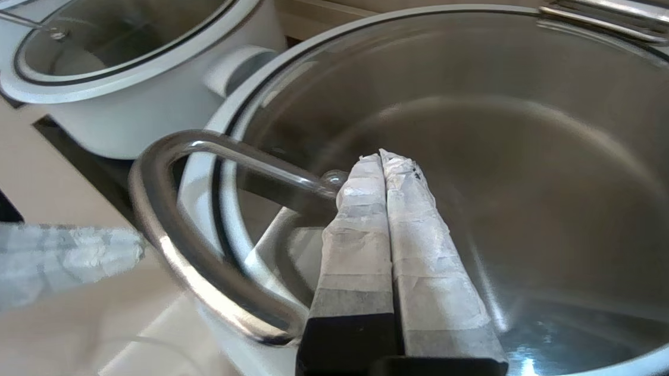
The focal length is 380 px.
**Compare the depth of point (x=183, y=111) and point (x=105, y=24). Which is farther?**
Point (x=105, y=24), by depth.

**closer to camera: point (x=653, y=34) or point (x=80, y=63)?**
point (x=653, y=34)

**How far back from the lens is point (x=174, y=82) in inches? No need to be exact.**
16 inches or so.

